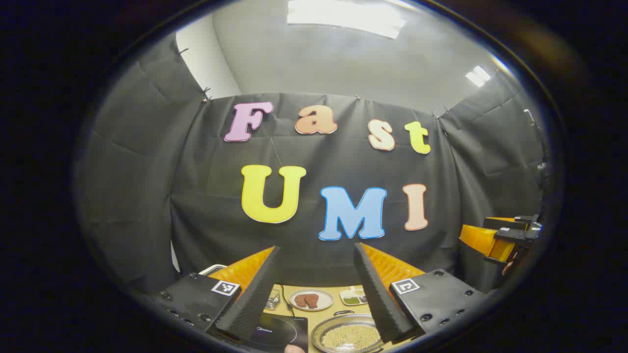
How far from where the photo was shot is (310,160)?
921 millimetres

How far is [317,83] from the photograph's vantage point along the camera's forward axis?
2254 mm

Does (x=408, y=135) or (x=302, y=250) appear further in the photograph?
(x=408, y=135)

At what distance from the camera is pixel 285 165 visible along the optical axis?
900 millimetres

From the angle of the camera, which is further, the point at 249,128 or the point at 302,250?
the point at 249,128

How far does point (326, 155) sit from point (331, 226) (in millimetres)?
468

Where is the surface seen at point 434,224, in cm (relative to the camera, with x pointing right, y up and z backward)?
(83.1, -35.8, -79.8)

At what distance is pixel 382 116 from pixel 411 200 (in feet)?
2.428

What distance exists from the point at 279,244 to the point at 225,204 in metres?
0.404

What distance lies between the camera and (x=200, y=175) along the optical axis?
825mm

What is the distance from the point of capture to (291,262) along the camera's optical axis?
0.741m

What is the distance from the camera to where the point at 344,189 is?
87.7cm

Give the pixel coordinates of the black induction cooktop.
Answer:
(277, 333)

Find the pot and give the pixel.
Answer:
[349, 337]

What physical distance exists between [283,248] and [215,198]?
516mm

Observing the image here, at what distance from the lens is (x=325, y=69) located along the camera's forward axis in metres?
1.963

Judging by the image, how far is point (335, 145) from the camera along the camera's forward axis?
3.132ft

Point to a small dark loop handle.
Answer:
(343, 312)

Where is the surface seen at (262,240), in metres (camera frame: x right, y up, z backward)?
(-0.281, -0.385, -0.763)

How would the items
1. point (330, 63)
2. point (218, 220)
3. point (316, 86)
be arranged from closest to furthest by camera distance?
1. point (218, 220)
2. point (330, 63)
3. point (316, 86)
